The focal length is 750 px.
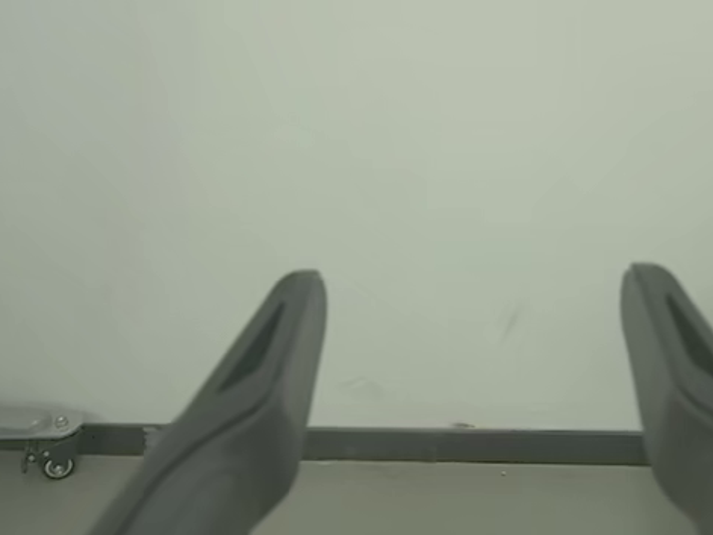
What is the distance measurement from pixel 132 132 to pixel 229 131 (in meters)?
0.109

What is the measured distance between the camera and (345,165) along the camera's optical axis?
30.59 inches

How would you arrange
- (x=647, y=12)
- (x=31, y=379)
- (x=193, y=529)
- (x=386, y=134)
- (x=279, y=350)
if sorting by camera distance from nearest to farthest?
(x=193, y=529) < (x=279, y=350) < (x=647, y=12) < (x=386, y=134) < (x=31, y=379)

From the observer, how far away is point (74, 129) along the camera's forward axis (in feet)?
2.785

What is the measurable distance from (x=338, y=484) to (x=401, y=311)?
0.233 m

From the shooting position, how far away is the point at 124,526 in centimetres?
7.4

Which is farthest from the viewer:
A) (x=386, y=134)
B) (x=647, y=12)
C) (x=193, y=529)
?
(x=386, y=134)

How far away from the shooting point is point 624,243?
2.365 feet

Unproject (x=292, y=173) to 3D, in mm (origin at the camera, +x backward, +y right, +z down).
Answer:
(-797, -63, -95)

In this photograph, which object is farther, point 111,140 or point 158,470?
point 111,140

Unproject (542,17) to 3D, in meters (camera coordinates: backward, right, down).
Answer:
(-0.663, 0.164, -0.218)

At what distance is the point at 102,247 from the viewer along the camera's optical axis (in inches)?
35.55

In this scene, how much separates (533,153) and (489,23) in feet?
0.409

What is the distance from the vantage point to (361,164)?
0.773m

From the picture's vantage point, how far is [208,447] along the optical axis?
0.272 feet

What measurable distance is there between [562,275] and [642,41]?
23.5cm

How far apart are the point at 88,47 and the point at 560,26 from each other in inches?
18.49

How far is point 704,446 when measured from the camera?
77 millimetres

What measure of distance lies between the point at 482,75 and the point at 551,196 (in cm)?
13.3

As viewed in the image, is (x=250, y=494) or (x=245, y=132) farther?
(x=245, y=132)

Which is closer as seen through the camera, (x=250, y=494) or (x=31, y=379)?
(x=250, y=494)

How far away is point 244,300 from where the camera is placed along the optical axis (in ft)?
2.822

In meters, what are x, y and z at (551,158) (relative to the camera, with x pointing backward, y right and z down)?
(-0.712, 0.187, -0.104)
